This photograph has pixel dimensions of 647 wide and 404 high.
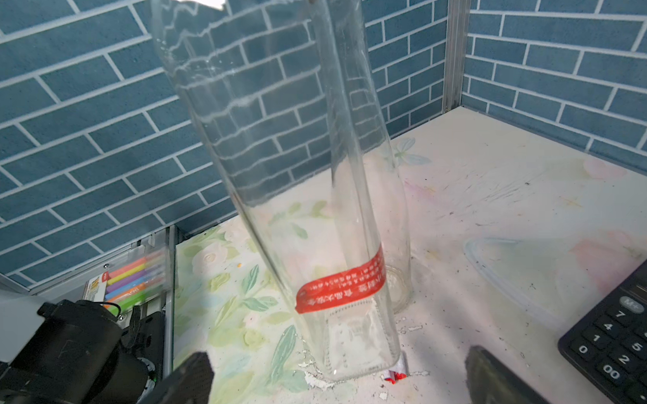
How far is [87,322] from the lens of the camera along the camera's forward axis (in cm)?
25.4

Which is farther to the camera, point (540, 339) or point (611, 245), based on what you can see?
point (611, 245)

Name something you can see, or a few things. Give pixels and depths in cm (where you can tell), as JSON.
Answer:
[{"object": "torn red-and-white label scrap", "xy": [397, 375], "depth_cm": 27.5}, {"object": "bottle", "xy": [277, 151]}, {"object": "red label", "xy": [342, 284]}]

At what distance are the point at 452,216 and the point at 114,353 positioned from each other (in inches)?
18.64

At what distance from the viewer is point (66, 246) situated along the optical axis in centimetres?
50.8

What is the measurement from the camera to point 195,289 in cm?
42.8

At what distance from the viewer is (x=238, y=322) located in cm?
36.6

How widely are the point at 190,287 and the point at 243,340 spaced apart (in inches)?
5.85

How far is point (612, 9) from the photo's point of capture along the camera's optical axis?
378 millimetres

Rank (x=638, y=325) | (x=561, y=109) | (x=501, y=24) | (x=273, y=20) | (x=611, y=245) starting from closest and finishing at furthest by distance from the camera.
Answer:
(x=273, y=20) → (x=638, y=325) → (x=611, y=245) → (x=561, y=109) → (x=501, y=24)

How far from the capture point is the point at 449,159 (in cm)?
51.9

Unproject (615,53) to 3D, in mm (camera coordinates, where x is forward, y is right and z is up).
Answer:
(393, 447, 213)

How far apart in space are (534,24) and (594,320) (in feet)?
1.588

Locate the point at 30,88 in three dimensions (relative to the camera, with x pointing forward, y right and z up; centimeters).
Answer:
(38.9, -41.4, 14.9)

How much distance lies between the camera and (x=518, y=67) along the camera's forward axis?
1.738 feet

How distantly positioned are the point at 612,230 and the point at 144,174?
2.417ft

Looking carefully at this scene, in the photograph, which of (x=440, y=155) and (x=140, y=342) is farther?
(x=440, y=155)

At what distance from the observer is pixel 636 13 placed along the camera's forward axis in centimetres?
35.9
